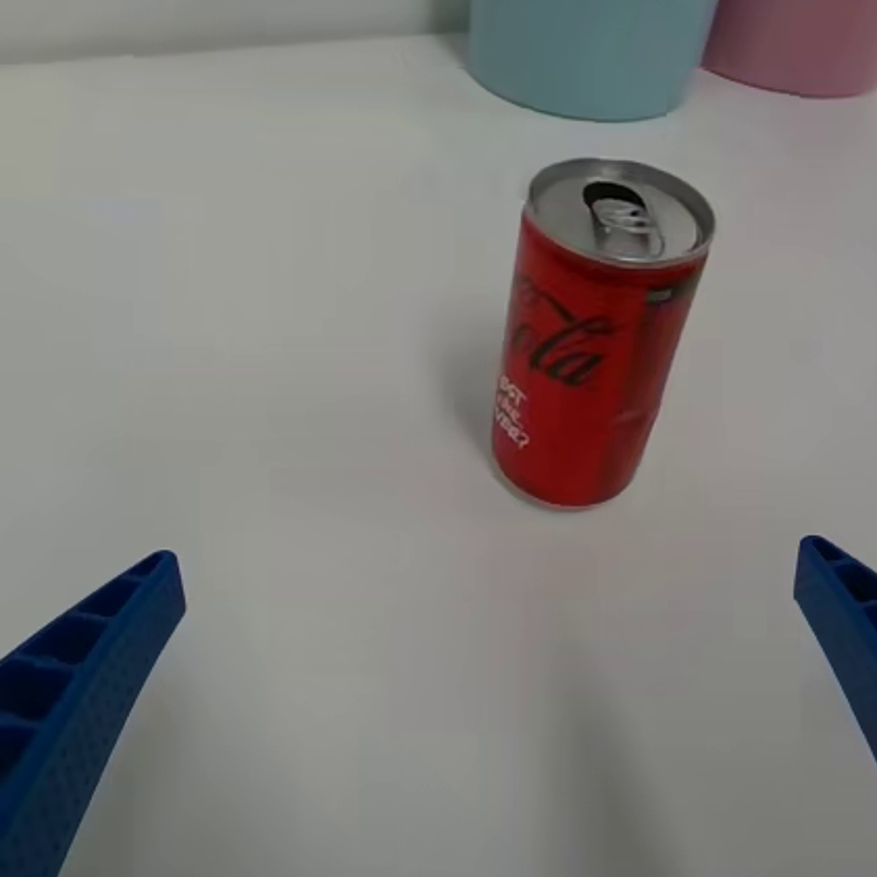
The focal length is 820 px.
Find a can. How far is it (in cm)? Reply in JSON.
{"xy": [600, 334], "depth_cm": 21.7}
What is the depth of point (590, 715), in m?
0.211
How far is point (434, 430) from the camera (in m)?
0.287
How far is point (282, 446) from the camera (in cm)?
27.5
